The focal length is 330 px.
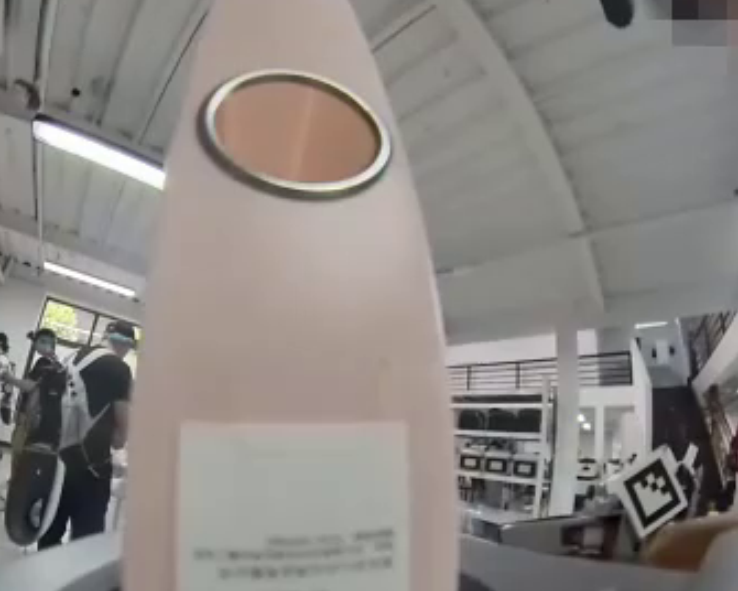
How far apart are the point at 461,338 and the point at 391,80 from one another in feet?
11.509

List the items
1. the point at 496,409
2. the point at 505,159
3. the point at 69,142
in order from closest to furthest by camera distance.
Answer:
the point at 69,142 < the point at 505,159 < the point at 496,409

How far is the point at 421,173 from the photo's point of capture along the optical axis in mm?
2380

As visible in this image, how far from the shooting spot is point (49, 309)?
3.170 meters

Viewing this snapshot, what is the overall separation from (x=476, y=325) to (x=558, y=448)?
193.2 cm

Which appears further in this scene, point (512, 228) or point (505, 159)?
point (512, 228)

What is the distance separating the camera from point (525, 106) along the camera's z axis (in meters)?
1.595

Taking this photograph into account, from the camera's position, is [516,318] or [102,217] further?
[516,318]

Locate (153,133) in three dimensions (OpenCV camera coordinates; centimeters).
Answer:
(-136.6, -118.0, 188.2)

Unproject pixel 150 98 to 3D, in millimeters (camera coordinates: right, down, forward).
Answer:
(-1221, -1290, 1650)

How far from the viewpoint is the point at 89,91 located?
148.6 cm

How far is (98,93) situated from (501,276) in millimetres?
3713

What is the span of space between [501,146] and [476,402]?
2801 mm

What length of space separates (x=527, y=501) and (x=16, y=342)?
6728 mm

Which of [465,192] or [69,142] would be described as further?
[465,192]

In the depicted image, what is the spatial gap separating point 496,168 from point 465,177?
0.702ft

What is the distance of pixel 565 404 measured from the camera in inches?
129.32

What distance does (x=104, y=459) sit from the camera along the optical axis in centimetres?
108.8

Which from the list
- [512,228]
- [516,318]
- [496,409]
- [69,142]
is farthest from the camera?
[516,318]

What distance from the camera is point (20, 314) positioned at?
9.452 feet

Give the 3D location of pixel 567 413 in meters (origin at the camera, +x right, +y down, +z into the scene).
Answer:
(2.007, 1.060, 3.147)

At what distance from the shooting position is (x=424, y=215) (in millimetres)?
2784

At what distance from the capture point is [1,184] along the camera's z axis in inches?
75.98
